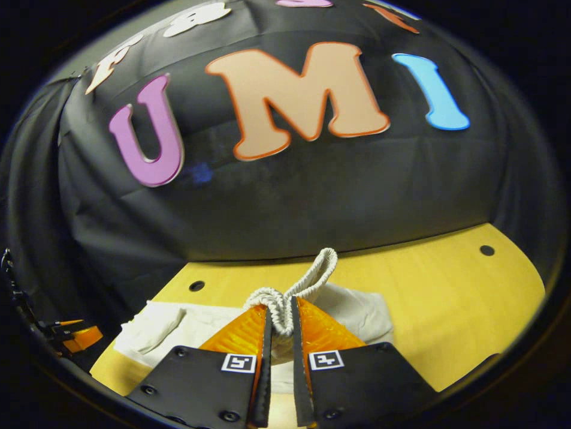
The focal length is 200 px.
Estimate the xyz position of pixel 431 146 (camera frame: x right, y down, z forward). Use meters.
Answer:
(0.366, -0.196, 0.346)

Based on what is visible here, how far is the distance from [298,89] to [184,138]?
11.41 inches

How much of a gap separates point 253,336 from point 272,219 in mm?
401

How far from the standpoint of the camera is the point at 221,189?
44.8cm

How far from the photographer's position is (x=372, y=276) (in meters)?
0.402

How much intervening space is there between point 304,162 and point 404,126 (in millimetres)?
272

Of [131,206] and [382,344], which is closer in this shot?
[382,344]

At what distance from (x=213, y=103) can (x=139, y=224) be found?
0.448 meters

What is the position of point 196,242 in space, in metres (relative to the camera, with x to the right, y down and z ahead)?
(-0.275, 0.097, 0.542)

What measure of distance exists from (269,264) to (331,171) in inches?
13.62

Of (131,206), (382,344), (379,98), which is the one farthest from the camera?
(131,206)

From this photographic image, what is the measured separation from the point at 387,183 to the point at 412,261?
0.232 metres

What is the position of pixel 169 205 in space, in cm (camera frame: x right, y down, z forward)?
(-32.8, -3.2, 47.6)

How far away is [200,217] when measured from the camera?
0.492 metres

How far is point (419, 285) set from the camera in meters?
0.323

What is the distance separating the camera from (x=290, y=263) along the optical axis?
21.36 inches

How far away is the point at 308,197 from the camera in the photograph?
444mm

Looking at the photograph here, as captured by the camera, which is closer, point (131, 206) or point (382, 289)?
point (382, 289)

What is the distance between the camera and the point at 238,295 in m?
0.441

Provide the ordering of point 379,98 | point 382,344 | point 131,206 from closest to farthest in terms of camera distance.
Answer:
point 382,344
point 379,98
point 131,206

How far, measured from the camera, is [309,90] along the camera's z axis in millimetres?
328

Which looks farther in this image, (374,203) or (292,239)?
(292,239)

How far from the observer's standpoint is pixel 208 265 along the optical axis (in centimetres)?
60.3
